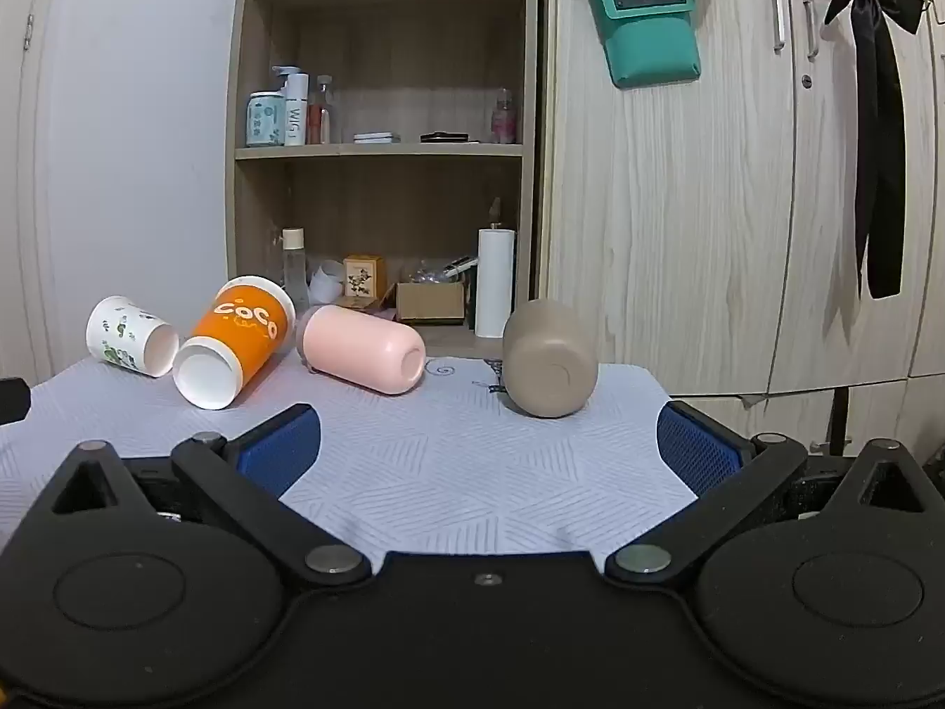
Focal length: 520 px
Hey, can you tell me if the matt taupe cup near (x=550, y=361) is narrower than 10 cm?
Yes

in the picture, is the pink tumbler down or up relative to the paper roll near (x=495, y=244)?
Down

Is the pink tumbler under 3.3 cm wide?
No

